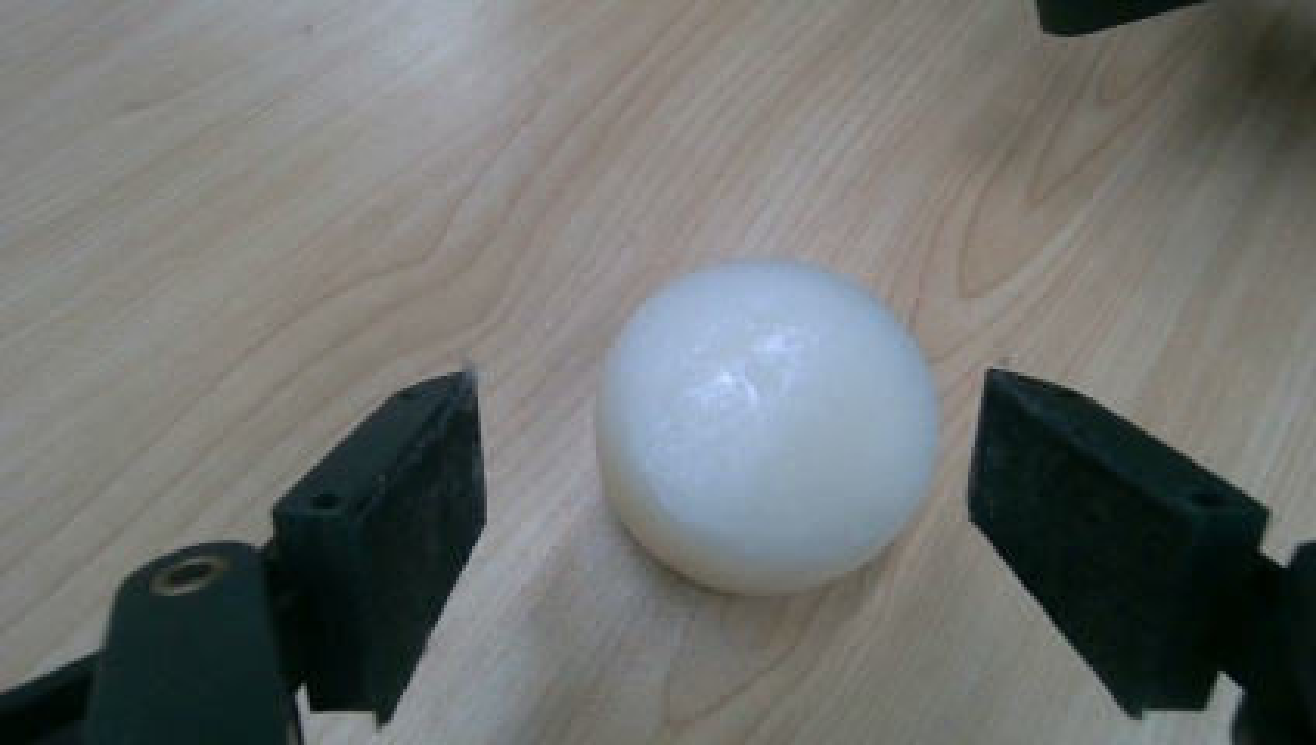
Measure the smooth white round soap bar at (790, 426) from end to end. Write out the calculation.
Real span ≈ 6.3 cm
Opposite edges: (597, 426), (938, 426)
Span in pixels = 938 - 597 = 341 px
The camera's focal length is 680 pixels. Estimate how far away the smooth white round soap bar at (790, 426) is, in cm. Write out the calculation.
Depth = focal length × real span / span in pixels = 680 × 6.3 / 341 = 12.6 cm
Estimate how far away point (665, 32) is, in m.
0.215
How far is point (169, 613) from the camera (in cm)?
5.8
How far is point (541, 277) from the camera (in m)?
0.175
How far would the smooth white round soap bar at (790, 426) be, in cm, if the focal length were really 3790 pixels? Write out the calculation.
Depth = focal length × real span / span in pixels = 3790 × 6.3 / 341 = 70.0 cm
